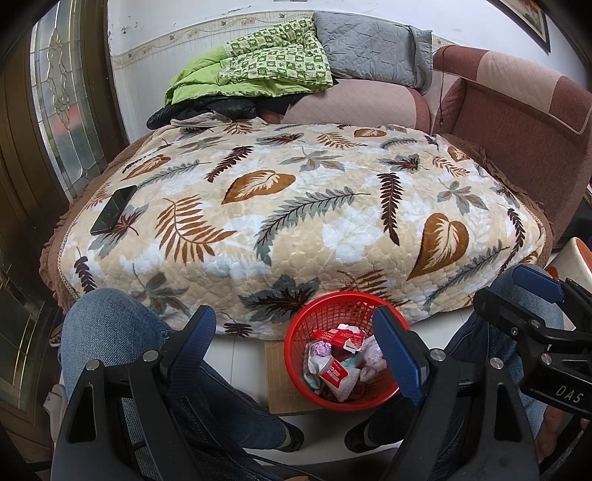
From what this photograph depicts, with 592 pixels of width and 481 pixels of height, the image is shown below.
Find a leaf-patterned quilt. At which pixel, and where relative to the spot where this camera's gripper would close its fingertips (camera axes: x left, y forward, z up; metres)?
(296, 207), offset (-0.003, 0.262, 0.102)

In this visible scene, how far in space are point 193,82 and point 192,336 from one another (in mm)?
996

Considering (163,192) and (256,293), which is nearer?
(256,293)

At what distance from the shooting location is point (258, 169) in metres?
0.508

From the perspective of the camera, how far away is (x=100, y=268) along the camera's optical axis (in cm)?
33.0

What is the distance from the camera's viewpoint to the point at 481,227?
14.45 inches

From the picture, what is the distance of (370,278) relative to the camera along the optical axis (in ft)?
1.228

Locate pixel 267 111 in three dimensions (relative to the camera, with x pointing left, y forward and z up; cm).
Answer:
(11.3, 83.2, 56.5)

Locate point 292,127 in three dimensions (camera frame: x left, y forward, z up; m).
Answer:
(0.007, 0.773, 0.447)

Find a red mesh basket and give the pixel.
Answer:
[299,354]

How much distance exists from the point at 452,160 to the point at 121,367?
2.905ft

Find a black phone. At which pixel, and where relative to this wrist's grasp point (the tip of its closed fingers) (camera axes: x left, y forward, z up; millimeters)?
(113, 215), offset (406, 257, 104)

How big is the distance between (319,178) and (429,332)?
0.576 meters

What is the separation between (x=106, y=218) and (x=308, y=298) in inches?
18.78

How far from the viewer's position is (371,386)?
1.160 feet

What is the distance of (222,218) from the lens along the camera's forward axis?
1.225 ft

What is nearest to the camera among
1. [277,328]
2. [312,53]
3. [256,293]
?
[256,293]

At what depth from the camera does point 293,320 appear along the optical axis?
36.0cm

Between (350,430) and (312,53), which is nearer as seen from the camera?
(350,430)

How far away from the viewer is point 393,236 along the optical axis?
0.356m
